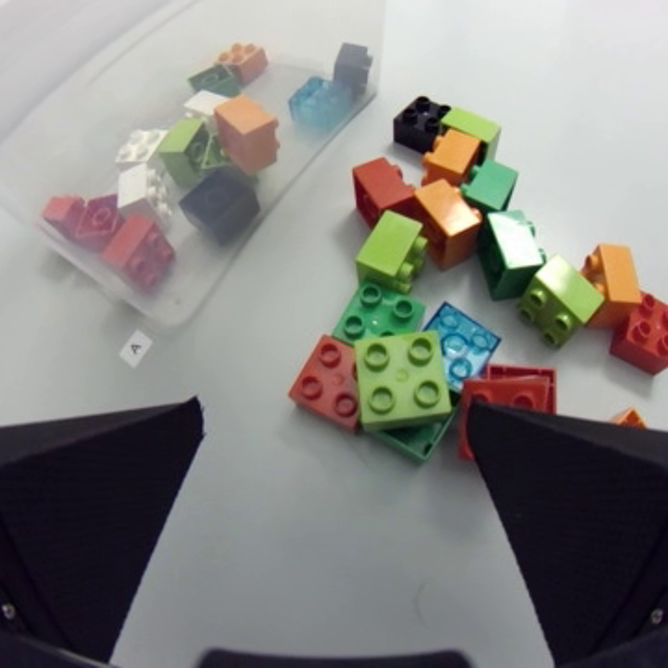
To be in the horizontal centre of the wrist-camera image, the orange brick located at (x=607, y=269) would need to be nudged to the left.
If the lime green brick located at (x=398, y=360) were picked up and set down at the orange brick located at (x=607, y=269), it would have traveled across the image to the right.
